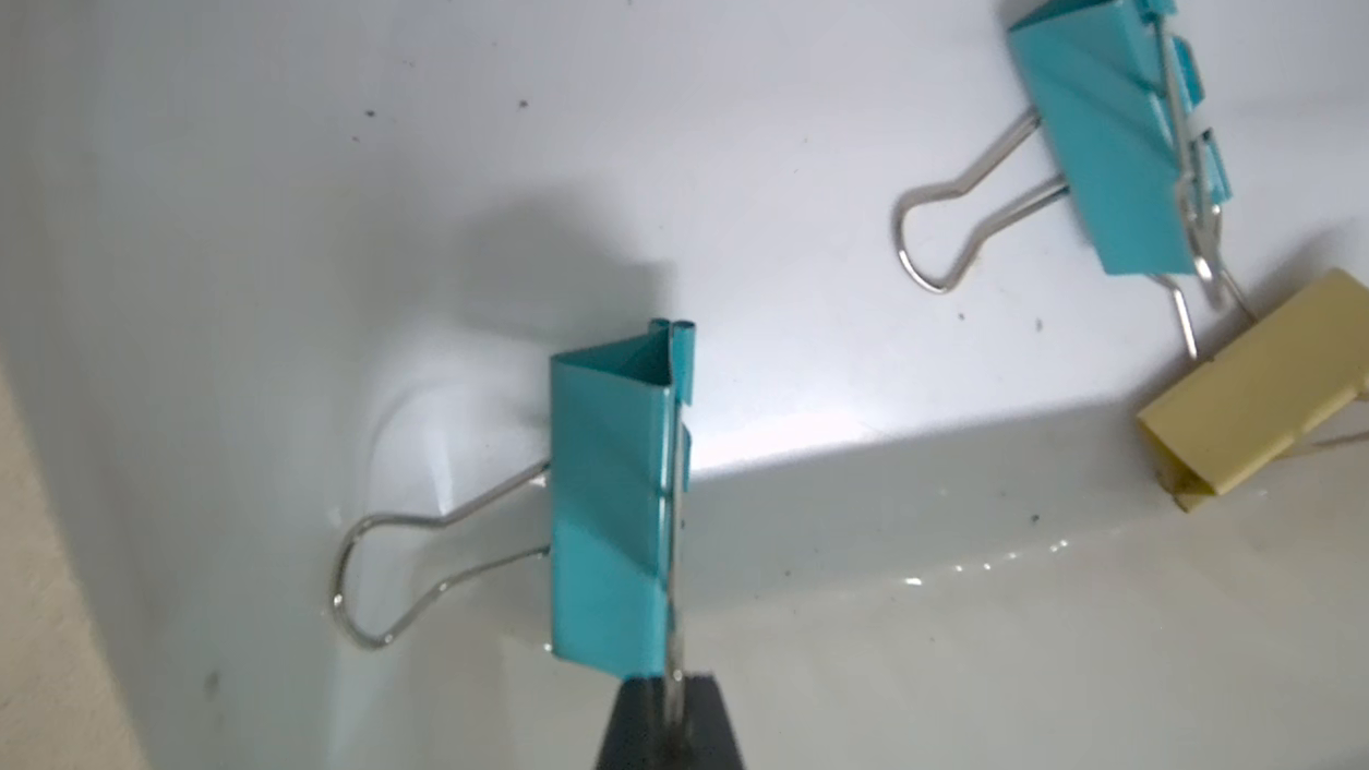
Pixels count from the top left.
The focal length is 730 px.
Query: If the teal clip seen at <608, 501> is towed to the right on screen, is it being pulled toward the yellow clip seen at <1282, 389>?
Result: yes
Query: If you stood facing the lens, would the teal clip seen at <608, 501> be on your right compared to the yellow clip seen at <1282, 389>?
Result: yes
